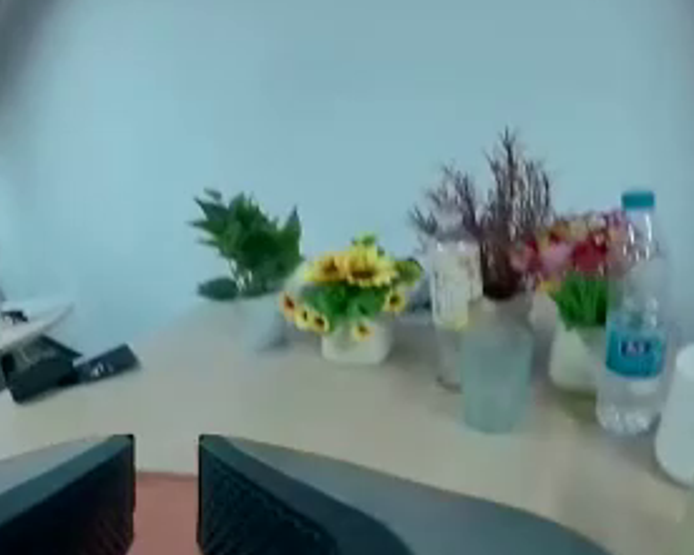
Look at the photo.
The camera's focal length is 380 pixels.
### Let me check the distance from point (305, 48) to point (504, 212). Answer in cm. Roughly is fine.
Straight line: 69 cm.

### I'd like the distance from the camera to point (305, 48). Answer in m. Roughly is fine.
0.90 m, roughly.

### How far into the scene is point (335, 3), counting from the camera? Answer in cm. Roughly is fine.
It's 82 cm away.

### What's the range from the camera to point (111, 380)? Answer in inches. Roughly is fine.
Approximately 23 in.

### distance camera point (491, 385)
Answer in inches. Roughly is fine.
About 16 in from the camera.

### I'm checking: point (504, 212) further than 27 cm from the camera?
Yes

